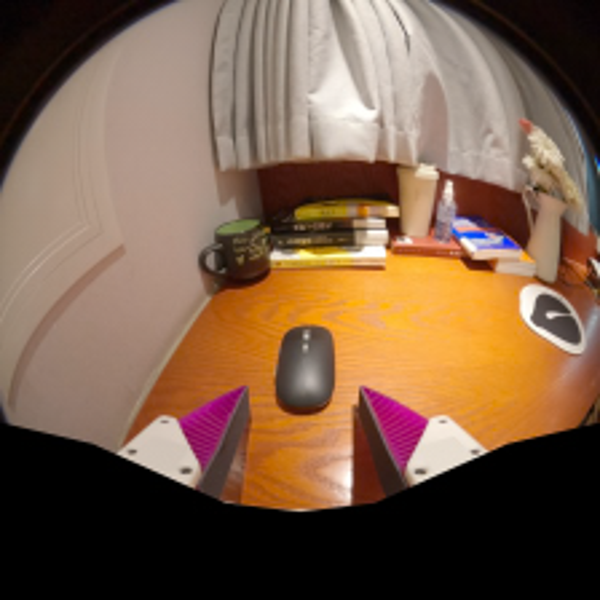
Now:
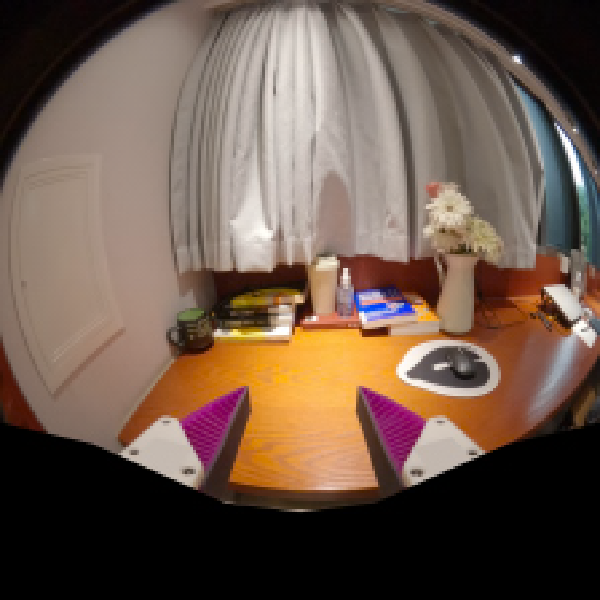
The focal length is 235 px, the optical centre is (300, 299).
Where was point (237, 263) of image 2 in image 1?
[321, 147]
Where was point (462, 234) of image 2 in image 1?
[558, 177]
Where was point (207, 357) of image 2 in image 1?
[264, 291]
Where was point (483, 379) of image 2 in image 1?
[578, 337]
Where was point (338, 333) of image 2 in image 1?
[439, 261]
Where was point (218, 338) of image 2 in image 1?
[277, 263]
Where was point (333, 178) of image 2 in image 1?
[432, 79]
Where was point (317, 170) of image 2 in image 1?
[417, 65]
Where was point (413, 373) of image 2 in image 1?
[535, 320]
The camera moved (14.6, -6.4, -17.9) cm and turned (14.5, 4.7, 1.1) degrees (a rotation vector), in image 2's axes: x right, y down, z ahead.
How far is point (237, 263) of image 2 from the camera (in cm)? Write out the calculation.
Same point in image 1: (321, 147)
Lens distortion: too large to triangulate
Depth by eye ≈ 53.0 cm
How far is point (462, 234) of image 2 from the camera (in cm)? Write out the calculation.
Same point in image 1: (558, 177)
Lens distortion: too large to triangulate
Depth by eye ≈ 42.6 cm
